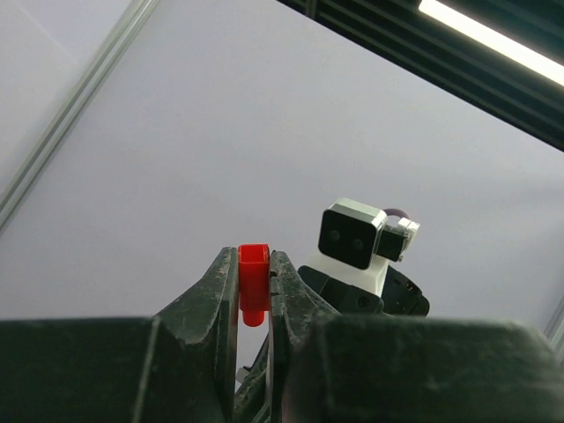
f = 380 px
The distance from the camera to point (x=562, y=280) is 72.8 centimetres.
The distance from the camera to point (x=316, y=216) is 74.0 centimetres.
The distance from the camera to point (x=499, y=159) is 75.1 centimetres.
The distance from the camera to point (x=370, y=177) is 74.8 centimetres.
